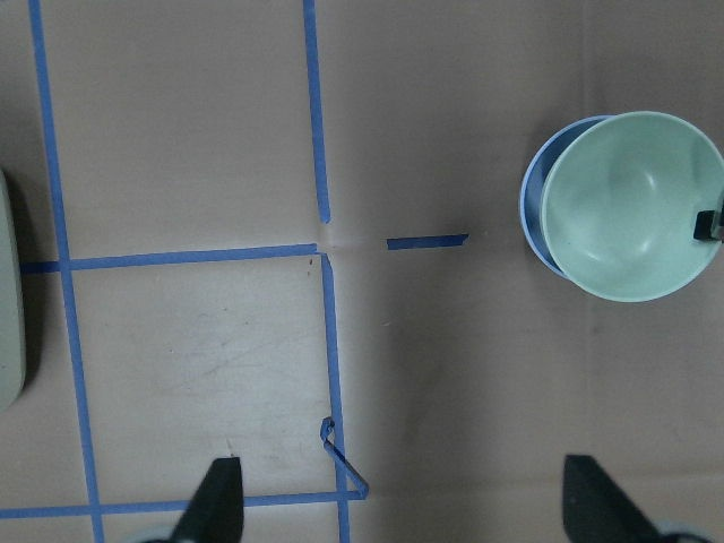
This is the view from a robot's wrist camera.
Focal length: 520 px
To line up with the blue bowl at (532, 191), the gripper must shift right.
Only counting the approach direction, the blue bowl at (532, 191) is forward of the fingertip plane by 0.279 m.
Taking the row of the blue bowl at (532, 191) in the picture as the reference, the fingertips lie below it.
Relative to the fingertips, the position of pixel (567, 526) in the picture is lower.
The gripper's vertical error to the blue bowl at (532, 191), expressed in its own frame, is 0.096 m up.
